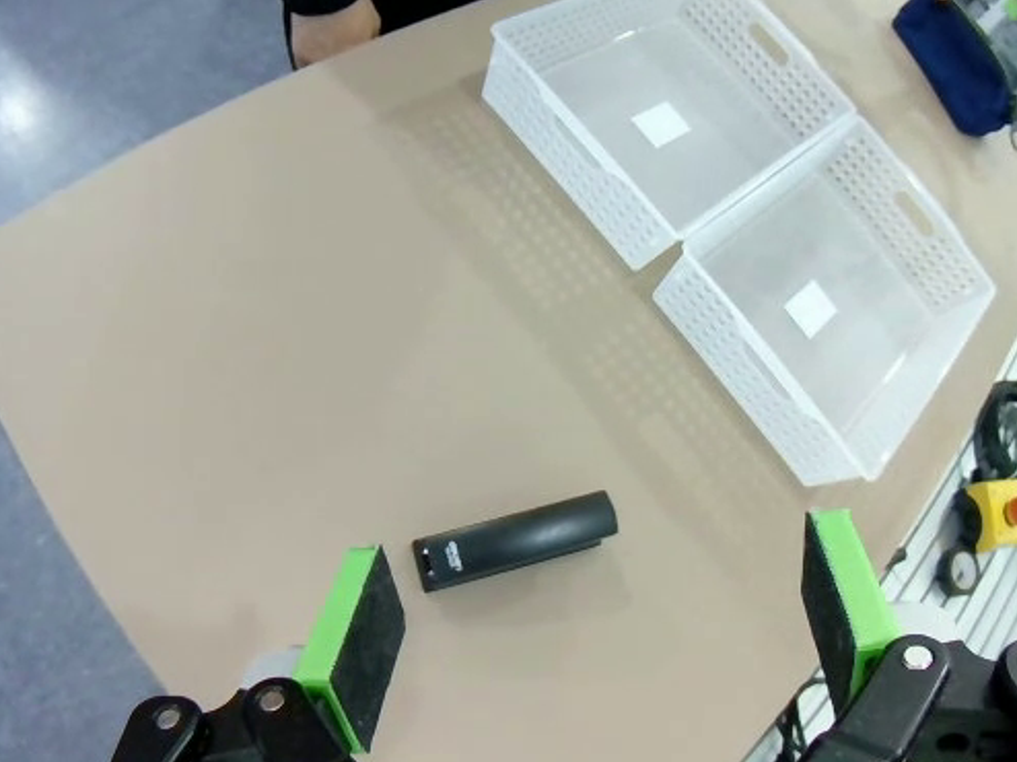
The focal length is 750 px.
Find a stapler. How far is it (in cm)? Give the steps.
Location: (513, 542)
Edges: (417, 567), (613, 515)
Size in pixels = √((613 − 417)² + (567 − 515)²) = 203 px
Real size ≈ 12.0 cm
Distance = focal length × real size / size in pixels = 750 × 12.0 / 203 = 44.3 cm
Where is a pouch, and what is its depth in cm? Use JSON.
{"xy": [952, 52], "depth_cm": 81.8}
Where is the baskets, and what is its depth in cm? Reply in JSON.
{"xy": [552, 143], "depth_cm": 54.8}
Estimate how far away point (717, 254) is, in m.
0.60
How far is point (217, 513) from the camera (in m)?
0.41
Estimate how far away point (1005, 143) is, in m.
0.87
